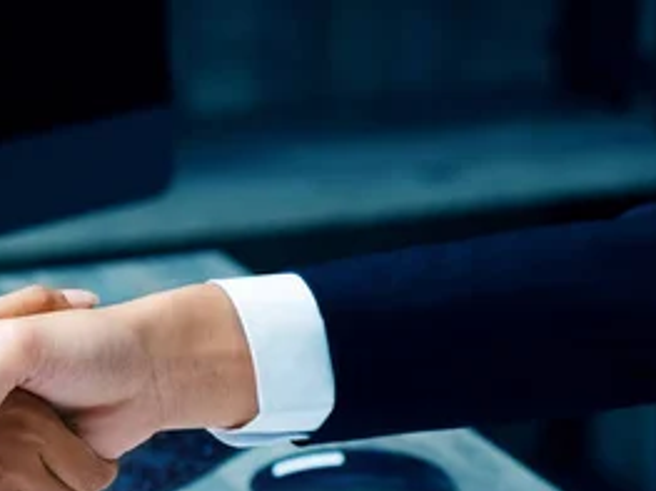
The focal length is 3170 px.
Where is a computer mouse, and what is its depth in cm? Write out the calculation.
Location: (352, 479)
Edge pixels: (253, 479), (455, 482)
Apparent span = sqrt((455 - 253)^2 + (482 - 479)^2) = 202 px
Actual span: about 11.2 cm
Distance = focal length * actual span / apparent span = 3170 * 11.2 / 202 = 175.8 cm
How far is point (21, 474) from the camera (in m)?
1.70
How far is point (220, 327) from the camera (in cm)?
170.5
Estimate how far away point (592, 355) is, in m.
1.68
